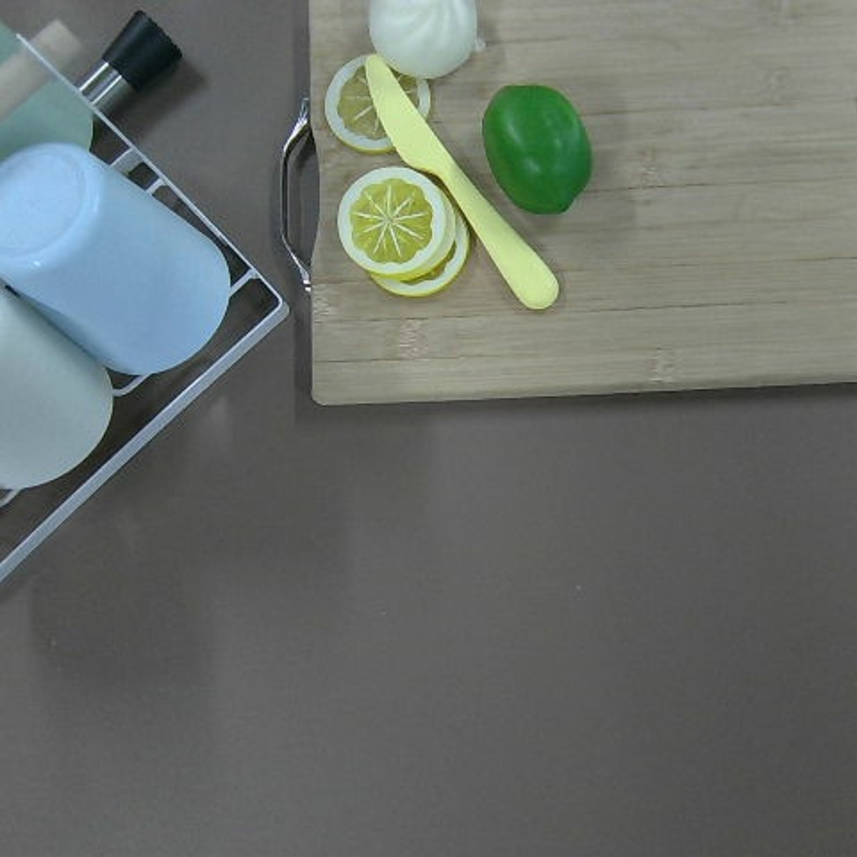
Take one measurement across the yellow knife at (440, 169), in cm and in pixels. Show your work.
True size ≈ 16.3 cm
Opposite edges: (366, 77), (549, 305)
Apparent size = √((549 − 366)² + (305 − 77)²) = 292 px
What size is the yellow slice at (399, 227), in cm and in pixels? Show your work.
True size ≈ 6.3 cm
Opposite edges: (354, 182), (436, 264)
Apparent size = √((436 − 354)² + (264 − 182)²) = 116 px
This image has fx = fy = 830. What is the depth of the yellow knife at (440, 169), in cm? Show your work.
Distance = focal length × true size / apparent size = 830 × 16.3 / 292 = 46.3 cm
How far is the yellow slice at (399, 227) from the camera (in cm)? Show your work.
Distance = focal length × true size / apparent size = 830 × 6.3 / 116 = 45.1 cm
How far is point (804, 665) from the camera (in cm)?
41.9
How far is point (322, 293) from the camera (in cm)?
44.6
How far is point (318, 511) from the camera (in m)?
0.443
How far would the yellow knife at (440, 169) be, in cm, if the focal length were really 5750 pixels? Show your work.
Distance = focal length × true size / apparent size = 5750 × 16.3 / 292 = 321.0 cm
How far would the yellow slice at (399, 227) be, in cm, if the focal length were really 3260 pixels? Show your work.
Distance = focal length × true size / apparent size = 3260 × 6.3 / 116 = 177.1 cm
